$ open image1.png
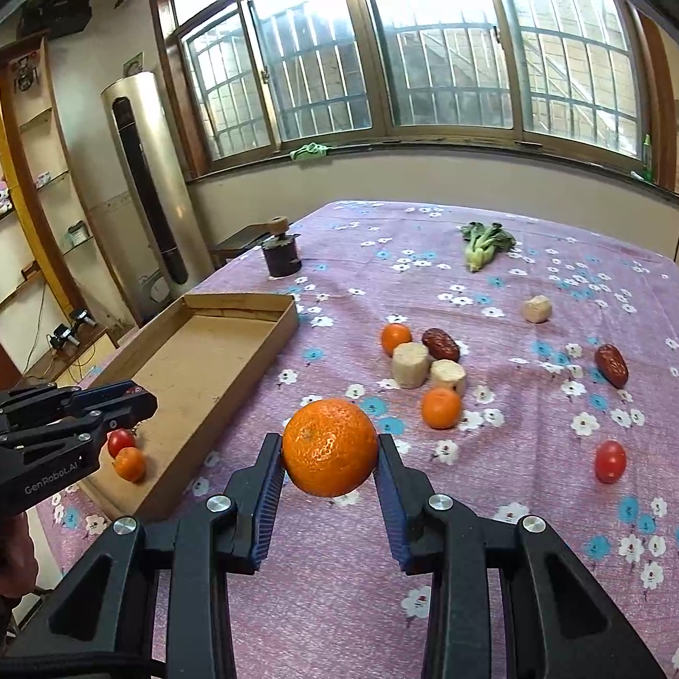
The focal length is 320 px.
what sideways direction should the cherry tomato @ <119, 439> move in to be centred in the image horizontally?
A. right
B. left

A. right

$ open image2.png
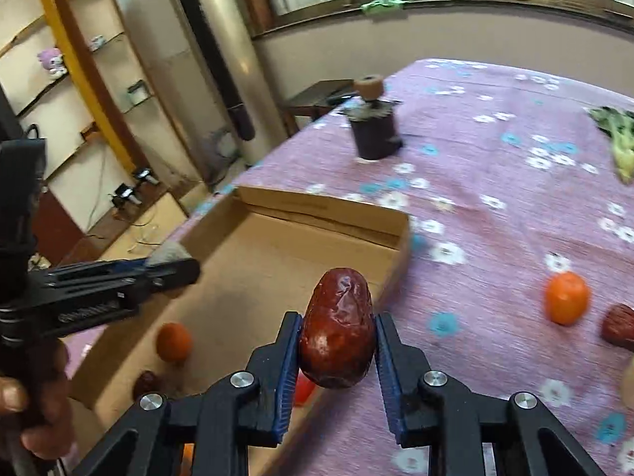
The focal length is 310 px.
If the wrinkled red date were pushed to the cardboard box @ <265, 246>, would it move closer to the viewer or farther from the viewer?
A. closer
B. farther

B. farther

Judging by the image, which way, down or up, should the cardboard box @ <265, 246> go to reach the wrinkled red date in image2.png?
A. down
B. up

A. down

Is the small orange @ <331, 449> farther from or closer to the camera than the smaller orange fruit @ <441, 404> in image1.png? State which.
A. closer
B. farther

A. closer

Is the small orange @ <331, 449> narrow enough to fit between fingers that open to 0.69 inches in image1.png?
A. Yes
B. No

B. No

